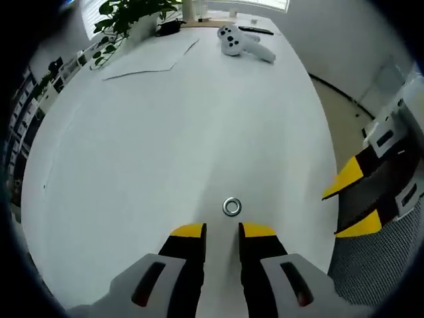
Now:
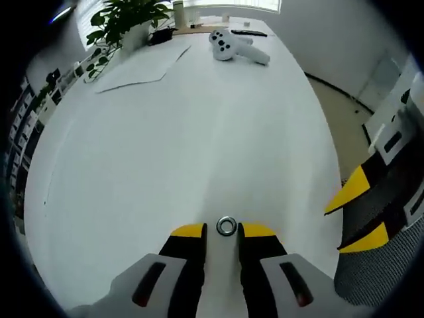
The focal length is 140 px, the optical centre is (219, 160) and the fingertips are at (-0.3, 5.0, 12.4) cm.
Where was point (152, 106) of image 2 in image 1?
[161, 95]
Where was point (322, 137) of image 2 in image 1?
[321, 136]
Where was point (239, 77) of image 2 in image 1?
[246, 73]
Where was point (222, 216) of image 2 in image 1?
[227, 198]
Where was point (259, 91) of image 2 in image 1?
[264, 87]
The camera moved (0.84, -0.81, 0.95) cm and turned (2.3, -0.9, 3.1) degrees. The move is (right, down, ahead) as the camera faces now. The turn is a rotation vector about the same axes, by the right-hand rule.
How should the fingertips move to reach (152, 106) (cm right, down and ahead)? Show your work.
Same point in image 1: (161, 95)
Lens distortion: too large to triangulate
Depth by eye: about 20.1 cm
Right of the camera: about -11.1 cm
Down from the camera: about -8.9 cm
From the fingertips = (right, down, depth) - fingertips = (-11.1, -8.9, 20.1) - (-0.3, 5.0, 12.4) = (-10.8, -13.9, 7.7) cm
Between the fingers? no
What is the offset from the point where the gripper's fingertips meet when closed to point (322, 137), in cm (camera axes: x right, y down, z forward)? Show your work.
Same point in image 1: (321, 136)
Lens distortion: too large to triangulate
Depth by eye: about 17.1 cm
Right of the camera: about 15.8 cm
Down from the camera: about -3.6 cm
From the fingertips = (right, down, depth) - fingertips = (15.8, -3.6, 17.1) - (-0.3, 5.0, 12.4) = (16.1, -8.6, 4.7) cm
Between the fingers? no
